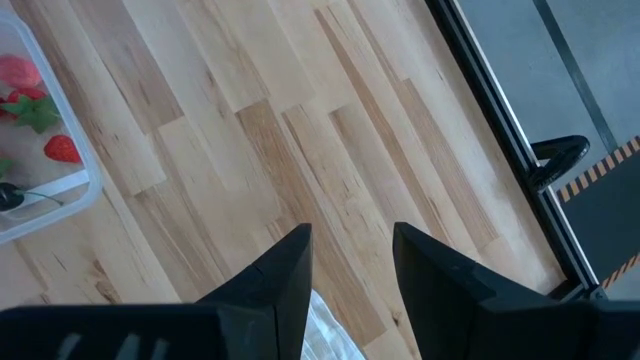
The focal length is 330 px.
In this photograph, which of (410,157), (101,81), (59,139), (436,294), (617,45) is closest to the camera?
(436,294)

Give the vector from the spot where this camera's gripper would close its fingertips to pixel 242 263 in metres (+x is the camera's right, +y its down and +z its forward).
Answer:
(-0.096, 0.065, 0.224)

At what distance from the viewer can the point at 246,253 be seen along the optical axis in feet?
1.099

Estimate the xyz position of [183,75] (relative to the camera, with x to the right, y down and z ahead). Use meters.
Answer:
(-0.147, -0.109, 0.334)

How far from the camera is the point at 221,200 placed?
0.333 m

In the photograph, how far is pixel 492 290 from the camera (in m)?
0.063

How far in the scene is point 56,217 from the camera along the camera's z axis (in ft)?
0.828

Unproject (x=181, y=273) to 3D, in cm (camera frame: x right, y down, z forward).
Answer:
(-14.2, 9.0, 31.9)

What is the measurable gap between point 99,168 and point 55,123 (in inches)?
2.15

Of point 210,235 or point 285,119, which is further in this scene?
point 285,119

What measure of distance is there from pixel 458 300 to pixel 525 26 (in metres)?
1.852

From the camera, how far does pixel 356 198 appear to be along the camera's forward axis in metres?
0.367

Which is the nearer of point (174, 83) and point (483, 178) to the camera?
point (174, 83)

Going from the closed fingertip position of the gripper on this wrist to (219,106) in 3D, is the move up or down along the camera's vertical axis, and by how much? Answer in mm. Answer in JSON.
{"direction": "up", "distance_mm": 97}

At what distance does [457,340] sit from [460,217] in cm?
35.8

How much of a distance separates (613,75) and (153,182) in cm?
212.4

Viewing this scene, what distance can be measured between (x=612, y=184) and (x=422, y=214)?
1.738 meters

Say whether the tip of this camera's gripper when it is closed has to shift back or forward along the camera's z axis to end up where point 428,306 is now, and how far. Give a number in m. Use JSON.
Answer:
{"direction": "back", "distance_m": 0.031}

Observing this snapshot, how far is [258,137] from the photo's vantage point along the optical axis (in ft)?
1.137

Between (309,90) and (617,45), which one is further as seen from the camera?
(617,45)

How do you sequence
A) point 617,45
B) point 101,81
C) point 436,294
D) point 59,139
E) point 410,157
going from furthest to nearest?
point 617,45, point 410,157, point 101,81, point 59,139, point 436,294

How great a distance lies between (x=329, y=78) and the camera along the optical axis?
1.215 feet

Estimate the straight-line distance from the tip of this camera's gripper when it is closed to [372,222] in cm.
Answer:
26.5

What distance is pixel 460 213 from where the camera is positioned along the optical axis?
0.396 metres

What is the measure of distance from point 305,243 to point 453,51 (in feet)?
1.316

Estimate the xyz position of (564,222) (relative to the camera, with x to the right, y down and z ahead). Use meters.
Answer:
(0.304, 0.052, 0.411)

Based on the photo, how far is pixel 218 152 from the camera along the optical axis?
336 millimetres
